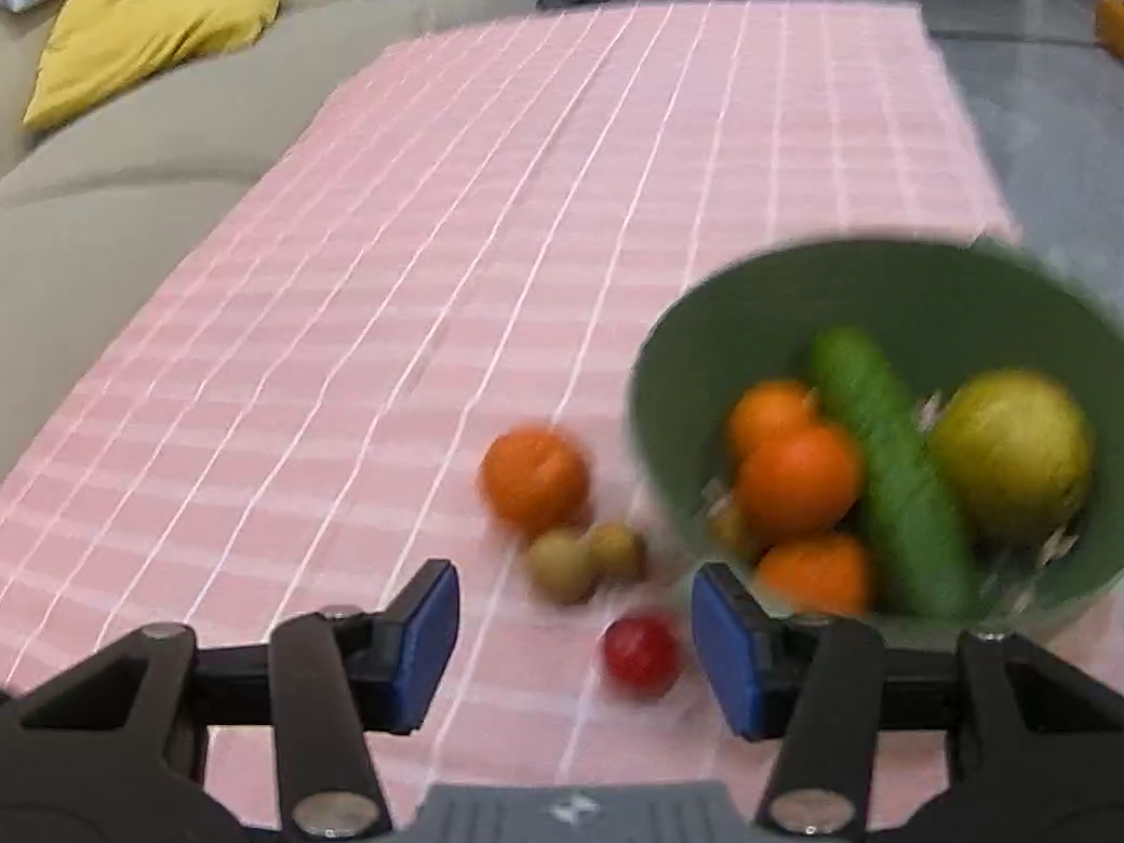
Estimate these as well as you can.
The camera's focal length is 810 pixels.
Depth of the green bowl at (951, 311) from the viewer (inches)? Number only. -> 12.7
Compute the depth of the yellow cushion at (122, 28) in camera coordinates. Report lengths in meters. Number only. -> 1.152
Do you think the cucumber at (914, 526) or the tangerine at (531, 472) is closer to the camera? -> cucumber
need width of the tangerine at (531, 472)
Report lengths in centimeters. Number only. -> 4.6
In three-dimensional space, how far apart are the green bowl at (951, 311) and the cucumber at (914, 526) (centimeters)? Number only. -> 11.6
